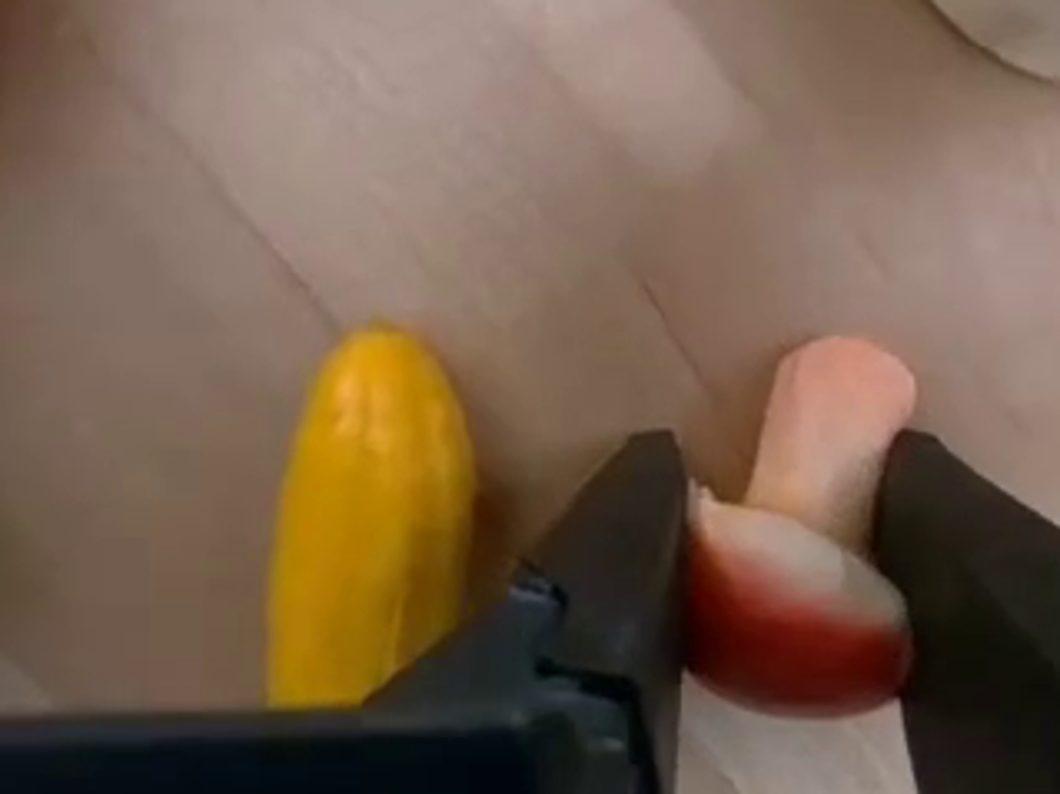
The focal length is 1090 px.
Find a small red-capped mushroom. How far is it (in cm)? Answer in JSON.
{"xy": [795, 609], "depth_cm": 8.9}
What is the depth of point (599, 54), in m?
0.111
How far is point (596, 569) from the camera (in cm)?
7.5
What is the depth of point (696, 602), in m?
0.090
